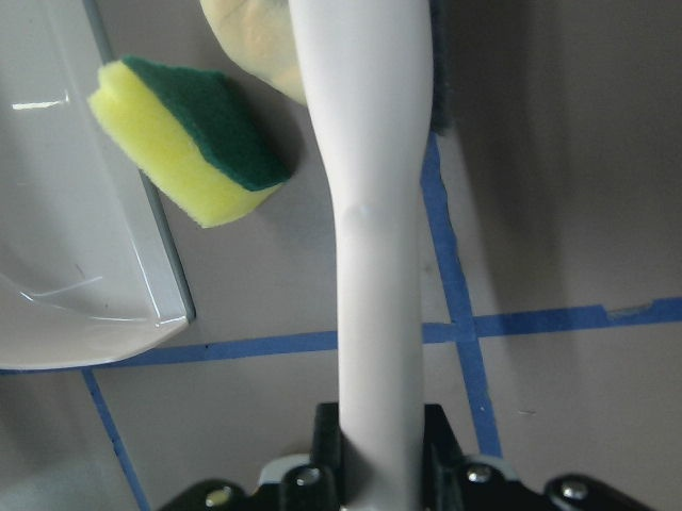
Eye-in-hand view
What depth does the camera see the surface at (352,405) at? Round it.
12 cm
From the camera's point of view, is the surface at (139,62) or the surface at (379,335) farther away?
the surface at (139,62)
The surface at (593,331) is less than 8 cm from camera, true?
no
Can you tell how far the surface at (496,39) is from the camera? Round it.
17 cm
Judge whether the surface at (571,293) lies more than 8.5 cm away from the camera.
yes
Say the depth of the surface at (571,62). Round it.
17 cm
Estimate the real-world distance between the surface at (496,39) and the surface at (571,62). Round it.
3 cm
